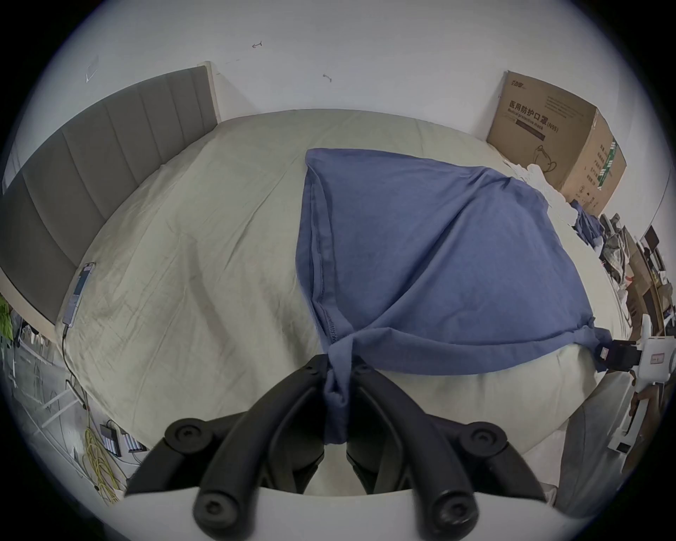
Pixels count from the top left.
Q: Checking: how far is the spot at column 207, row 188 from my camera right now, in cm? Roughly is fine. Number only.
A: 32
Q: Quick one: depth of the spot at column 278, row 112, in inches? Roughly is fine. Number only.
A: 29
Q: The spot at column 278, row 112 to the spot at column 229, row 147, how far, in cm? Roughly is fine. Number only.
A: 50
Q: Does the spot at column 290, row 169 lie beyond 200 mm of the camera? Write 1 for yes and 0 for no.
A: 1
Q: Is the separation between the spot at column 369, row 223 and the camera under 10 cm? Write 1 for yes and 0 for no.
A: 0
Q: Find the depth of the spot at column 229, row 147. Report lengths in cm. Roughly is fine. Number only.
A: 45
